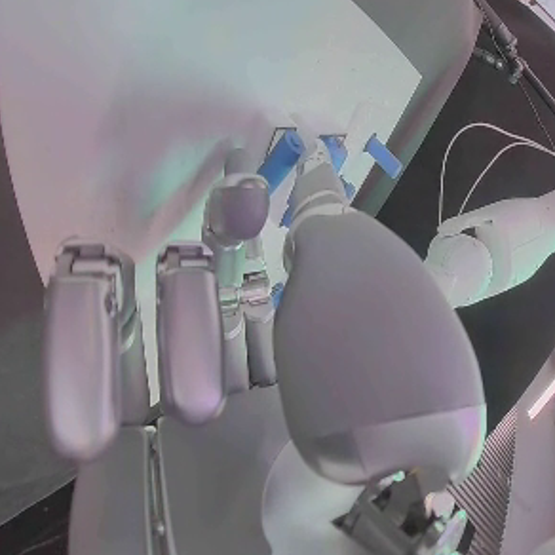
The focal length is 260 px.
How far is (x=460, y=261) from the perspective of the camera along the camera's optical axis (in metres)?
0.307

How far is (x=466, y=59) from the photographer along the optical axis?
0.432 metres

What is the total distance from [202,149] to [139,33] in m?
0.056

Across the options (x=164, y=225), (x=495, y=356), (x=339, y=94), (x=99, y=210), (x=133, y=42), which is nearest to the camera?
(x=133, y=42)

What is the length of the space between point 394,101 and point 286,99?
0.628 feet

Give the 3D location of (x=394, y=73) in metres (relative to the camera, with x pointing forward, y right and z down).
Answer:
(0.203, 0.117, -0.160)

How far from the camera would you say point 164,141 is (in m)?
0.096

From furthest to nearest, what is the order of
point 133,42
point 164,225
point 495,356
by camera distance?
1. point 495,356
2. point 164,225
3. point 133,42

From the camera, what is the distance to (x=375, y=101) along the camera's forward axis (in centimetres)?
21.0

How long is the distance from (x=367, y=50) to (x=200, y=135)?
13.9 centimetres

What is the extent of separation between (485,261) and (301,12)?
0.364 m

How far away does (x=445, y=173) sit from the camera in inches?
24.22

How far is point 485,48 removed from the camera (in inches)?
17.12

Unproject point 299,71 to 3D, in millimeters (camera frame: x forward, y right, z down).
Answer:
(122, 12, -91)

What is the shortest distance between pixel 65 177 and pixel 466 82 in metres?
0.842

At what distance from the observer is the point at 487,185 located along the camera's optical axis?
21.59 inches

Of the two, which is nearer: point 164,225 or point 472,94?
point 164,225

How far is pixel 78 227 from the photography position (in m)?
0.089

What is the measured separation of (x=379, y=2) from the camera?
0.125m

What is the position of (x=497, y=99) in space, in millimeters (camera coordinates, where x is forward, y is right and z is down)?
(464, 602, -367)

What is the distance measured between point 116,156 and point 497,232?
443 mm

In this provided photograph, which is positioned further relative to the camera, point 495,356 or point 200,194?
point 495,356

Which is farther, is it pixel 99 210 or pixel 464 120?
pixel 464 120
